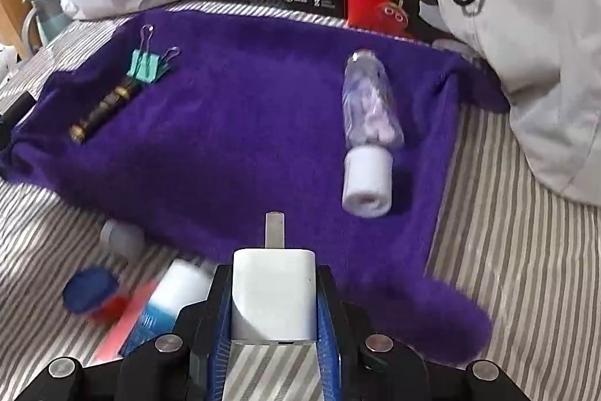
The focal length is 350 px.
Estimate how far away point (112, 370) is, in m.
0.071
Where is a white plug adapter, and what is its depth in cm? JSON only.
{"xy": [274, 293], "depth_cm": 10.1}
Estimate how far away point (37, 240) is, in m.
0.236
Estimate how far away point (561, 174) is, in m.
0.183
